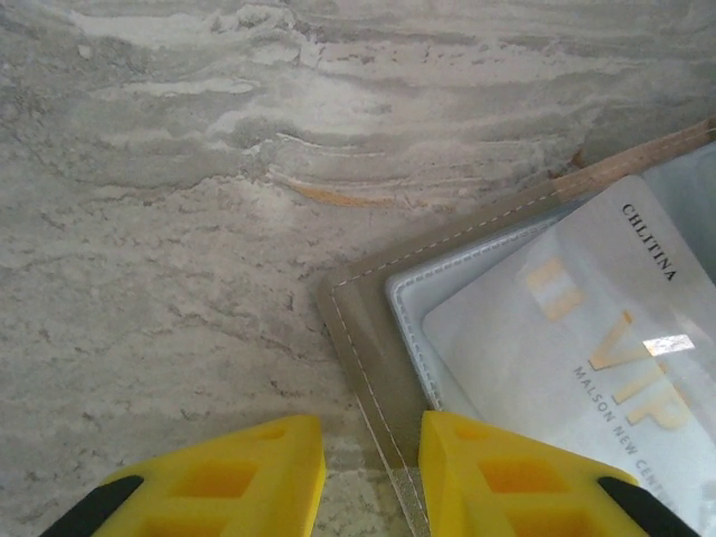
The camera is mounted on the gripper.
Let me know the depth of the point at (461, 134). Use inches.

4.1in

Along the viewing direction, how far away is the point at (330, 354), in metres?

0.095m

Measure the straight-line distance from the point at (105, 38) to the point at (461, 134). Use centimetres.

8.1cm

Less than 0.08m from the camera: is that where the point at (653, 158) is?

no

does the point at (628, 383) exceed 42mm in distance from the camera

yes

